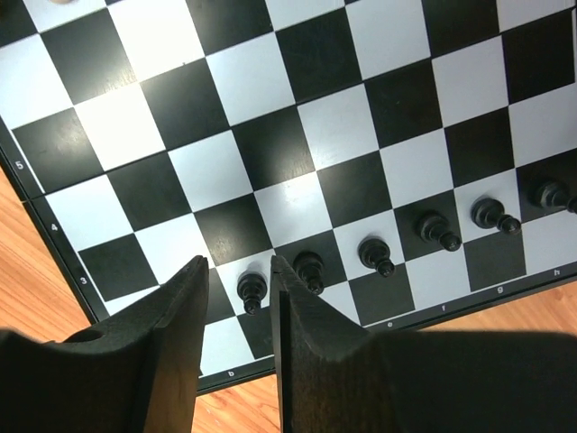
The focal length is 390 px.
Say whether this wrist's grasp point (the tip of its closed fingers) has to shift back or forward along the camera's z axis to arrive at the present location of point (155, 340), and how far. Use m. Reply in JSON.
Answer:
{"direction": "back", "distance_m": 0.078}

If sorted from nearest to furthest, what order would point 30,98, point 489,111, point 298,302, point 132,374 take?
1. point 132,374
2. point 298,302
3. point 30,98
4. point 489,111

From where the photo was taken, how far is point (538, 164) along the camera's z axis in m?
0.20

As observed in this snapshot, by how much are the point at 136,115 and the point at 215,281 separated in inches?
3.59

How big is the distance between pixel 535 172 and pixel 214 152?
0.16 metres

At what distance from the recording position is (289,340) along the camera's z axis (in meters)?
0.08

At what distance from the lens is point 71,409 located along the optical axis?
4.4cm

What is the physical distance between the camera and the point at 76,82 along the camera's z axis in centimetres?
16.1

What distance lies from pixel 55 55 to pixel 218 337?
0.525ft

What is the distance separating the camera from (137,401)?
0.06 meters

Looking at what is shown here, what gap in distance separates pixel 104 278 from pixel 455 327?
212mm

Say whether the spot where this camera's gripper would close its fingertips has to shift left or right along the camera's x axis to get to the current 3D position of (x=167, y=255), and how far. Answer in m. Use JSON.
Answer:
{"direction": "left", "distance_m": 0.043}

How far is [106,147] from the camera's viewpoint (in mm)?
172

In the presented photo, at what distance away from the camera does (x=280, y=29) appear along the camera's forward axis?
0.541ft

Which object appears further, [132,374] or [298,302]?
[298,302]

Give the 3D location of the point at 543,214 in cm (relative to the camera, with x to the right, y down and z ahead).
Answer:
(13.1, -0.1, 21.1)

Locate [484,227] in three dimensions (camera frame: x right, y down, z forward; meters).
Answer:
(0.097, 0.006, 0.203)

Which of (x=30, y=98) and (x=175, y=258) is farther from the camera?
(x=175, y=258)

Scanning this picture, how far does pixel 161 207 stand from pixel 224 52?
77mm

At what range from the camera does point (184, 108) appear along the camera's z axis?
6.72 inches

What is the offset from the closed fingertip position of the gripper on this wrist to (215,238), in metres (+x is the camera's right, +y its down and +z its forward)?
(-0.018, -0.008, 0.046)

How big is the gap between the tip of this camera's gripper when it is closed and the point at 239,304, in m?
0.07

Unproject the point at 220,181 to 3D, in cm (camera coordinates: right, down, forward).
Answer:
(-3.3, -1.7, 18.4)

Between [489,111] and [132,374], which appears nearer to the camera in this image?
[132,374]

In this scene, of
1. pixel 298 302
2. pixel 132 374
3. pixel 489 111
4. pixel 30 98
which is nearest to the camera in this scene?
pixel 132 374

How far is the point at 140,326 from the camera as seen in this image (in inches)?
3.07

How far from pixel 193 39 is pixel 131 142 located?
5.3 centimetres
